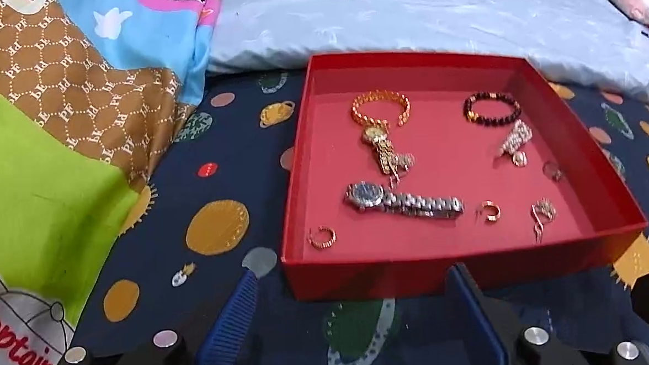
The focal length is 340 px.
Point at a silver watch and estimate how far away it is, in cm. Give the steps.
Position in the image: (365, 195)
Edges: (345, 194), (463, 206)
Size in pixels = √((463 − 345)² + (206 − 194)²) = 119 px
True size ≈ 8.6 cm
Depth = focal length × true size / size in pixels = 340 × 8.6 / 119 = 24.6 cm
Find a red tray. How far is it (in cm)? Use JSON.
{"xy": [328, 151], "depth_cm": 29.5}
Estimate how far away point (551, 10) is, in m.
0.551
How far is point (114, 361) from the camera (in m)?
0.062
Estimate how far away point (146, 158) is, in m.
0.293
